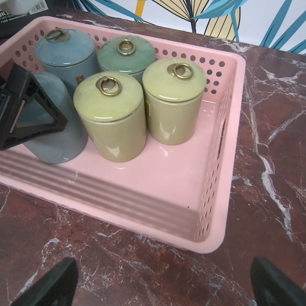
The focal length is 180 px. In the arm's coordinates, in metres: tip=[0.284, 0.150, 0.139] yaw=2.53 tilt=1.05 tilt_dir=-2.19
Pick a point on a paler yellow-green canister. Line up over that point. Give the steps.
Paler yellow-green canister: at (173, 96)
Going straight down, the gripper lands at: (160, 280)
Gap right in the picture ≈ 0.011 m
Gap up in the picture ≈ 0.168 m
Picture right, in the arm's axes = (cos(yaw), sin(yaw)) = (cos(2.53), sin(2.53)) = (-0.819, 0.574)
Picture up, in the arm's axes = (-sin(yaw), cos(yaw)) = (-0.574, -0.819)
Move = gap right × picture right + gap up × picture up = 0.011 × (-0.819, 0.574) + 0.168 × (-0.574, -0.819) = (-0.105, -0.131) m
New position = tip + move = (0.284, 0.150) + (-0.105, -0.131) = (0.179, 0.019) m
Distance to move = √((-0.105)² + (-0.131)²) = 0.168 m
Already lined up (within 0.02 m)? 0.168 ≥ 0.02, so no
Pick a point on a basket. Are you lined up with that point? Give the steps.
Basket: at (232, 158)
Going straight down, the gripper lands at: (160, 280)
Gap right in the picture ≈ 0.068 m
Gap up in the picture ≈ 0.093 m
Picture right, in the arm's axes = (cos(yaw), sin(yaw)) = (cos(2.53), sin(2.53)) = (-0.819, 0.574)
Picture up, in the arm's axes = (-sin(yaw), cos(yaw)) = (-0.574, -0.819)
Move = gap right × picture right + gap up × picture up = 0.068 × (-0.819, 0.574) + 0.093 × (-0.574, -0.819) = (-0.109, -0.037) m
New position = tip + move = (0.284, 0.150) + (-0.109, -0.037) = (0.175, 0.113) m
Distance to move = √((-0.109)² + (-0.037)²) = 0.115 m
Lined up (within 0.02 m)? 0.115 ≥ 0.02, so no
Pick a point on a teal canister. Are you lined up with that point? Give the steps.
Teal canister: at (125, 55)
Going straight down, the gripper lands at: (160, 280)
Gap right in the picture ≈ -0.051 m
Gap up in the picture ≈ 0.232 m
Picture right, in the arm's axes = (cos(yaw), sin(yaw)) = (cos(2.53), sin(2.53)) = (-0.819, 0.574)
Picture up, in the arm's axes = (-sin(yaw), cos(yaw)) = (-0.574, -0.819)
Move = gap right × picture right + gap up × picture up = -0.051 × (-0.819, 0.574) + 0.232 × (-0.574, -0.819) = (-0.091, -0.219) m
New position = tip + move = (0.284, 0.150) + (-0.091, -0.219) = (0.193, -0.069) m
Distance to move = √((-0.091)² + (-0.219)²) = 0.237 m
Lined up (within 0.02 m)? 0.237 ≥ 0.02, so no
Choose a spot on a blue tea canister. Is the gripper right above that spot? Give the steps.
Blue tea canister: at (58, 138)
Going straight down, the gripper lands at: (160, 280)
Gap right in the picture ≈ -0.132 m
Gap up in the picture ≈ 0.139 m
Picture right, in the arm's axes = (cos(yaw), sin(yaw)) = (cos(2.53), sin(2.53)) = (-0.819, 0.574)
Picture up, in the arm's axes = (-sin(yaw), cos(yaw)) = (-0.574, -0.819)
Move = gap right × picture right + gap up × picture up = -0.132 × (-0.819, 0.574) + 0.139 × (-0.574, -0.819) = (0.028, -0.190) m
New position = tip + move = (0.284, 0.150) + (0.028, -0.190) = (0.312, -0.040) m
Distance to move = √(0.028² + (-0.190)²) = 0.192 m
Lined up (within 0.02 m)? 0.192 ≥ 0.02, so no
